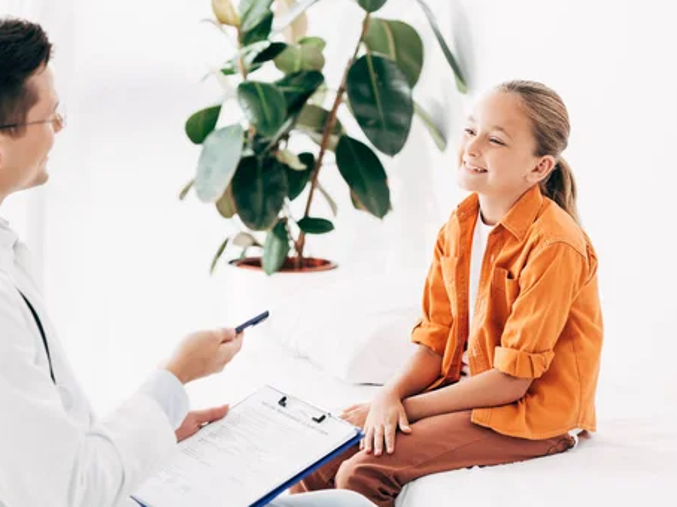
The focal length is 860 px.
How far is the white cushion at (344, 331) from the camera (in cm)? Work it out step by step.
Edges: (268, 321), (417, 320)
Physical span ≈ 35.1 cm
Span in the image = √((417 − 268)² + (321 − 320)²) = 149 px
Depth = focal length × physical span ÷ span in the image = 860 × 35.1 ÷ 149 = 202.6 cm
